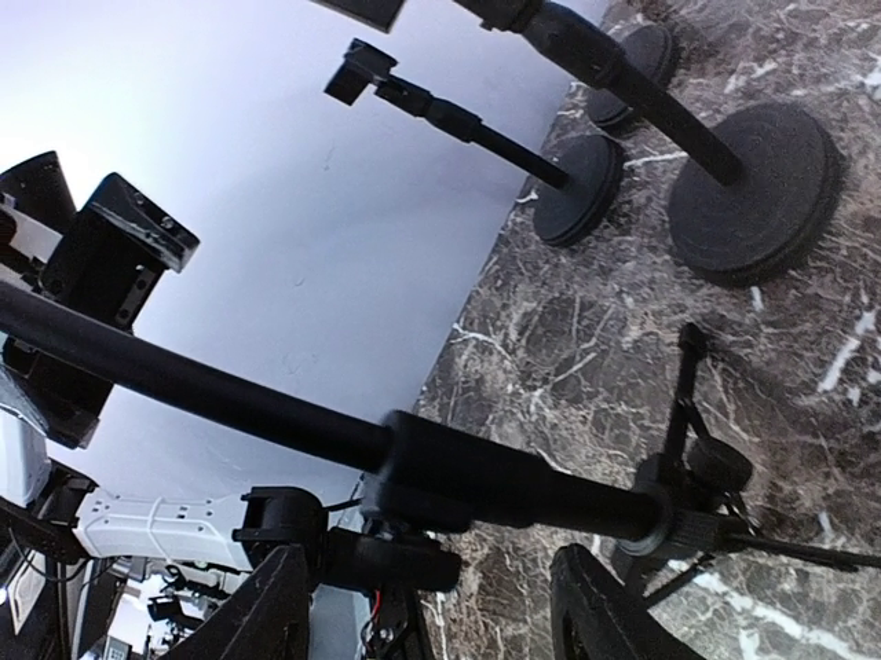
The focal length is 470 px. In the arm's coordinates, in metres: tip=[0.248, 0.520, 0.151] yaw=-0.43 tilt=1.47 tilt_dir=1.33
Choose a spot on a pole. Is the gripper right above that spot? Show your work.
Pole: at (510, 481)
Where the gripper would land: (740, 602)
Gap right in the picture ≈ 0.019 m (measured parallel to the ground, though from here the point appears left of the landing spot)
Gap up in the picture ≈ 0.015 m
Picture right, in the arm's axes = (cos(yaw), sin(yaw)) = (cos(-0.43), sin(-0.43)) = (0.909, -0.417)
Picture up, in the arm's axes = (-sin(yaw), cos(yaw)) = (0.417, 0.909)
Move = gap right × picture right + gap up × picture up = 0.019 × (0.909, -0.417) + 0.015 × (0.417, 0.909) = (0.024, 0.006) m
Target = tip + move = (0.248, 0.520) + (0.024, 0.006) = (0.272, 0.526) m
Length of the move = √(0.024² + 0.006²) = 0.025 m
Lined up (within 0.02 m)? 0.025 ≥ 0.02, so no
